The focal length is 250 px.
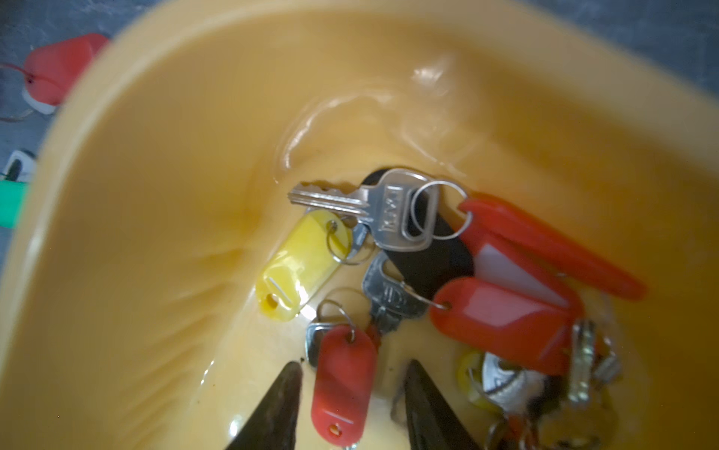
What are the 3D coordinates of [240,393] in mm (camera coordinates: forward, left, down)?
(113, 50, 71)

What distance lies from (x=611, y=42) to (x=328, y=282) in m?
0.118

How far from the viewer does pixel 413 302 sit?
91 millimetres

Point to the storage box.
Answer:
(156, 195)

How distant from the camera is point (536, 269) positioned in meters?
0.078

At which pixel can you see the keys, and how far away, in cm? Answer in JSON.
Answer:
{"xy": [388, 218], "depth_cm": 8.5}

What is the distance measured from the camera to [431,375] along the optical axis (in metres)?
0.095

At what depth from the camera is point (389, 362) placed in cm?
9.8

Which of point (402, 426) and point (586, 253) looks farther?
point (402, 426)

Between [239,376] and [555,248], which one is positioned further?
[239,376]

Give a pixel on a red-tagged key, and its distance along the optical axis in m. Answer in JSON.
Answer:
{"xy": [344, 389], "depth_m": 0.092}

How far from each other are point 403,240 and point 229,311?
0.078m

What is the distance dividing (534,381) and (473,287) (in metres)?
0.041

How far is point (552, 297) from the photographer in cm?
7.7

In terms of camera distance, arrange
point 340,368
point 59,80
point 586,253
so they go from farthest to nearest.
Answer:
point 59,80, point 340,368, point 586,253

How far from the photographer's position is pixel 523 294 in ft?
0.249

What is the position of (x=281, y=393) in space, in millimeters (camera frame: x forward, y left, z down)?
(75, 21, 47)

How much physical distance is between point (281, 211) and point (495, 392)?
0.320 feet

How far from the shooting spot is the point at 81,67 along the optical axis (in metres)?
0.110

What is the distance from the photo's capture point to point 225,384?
0.371 feet
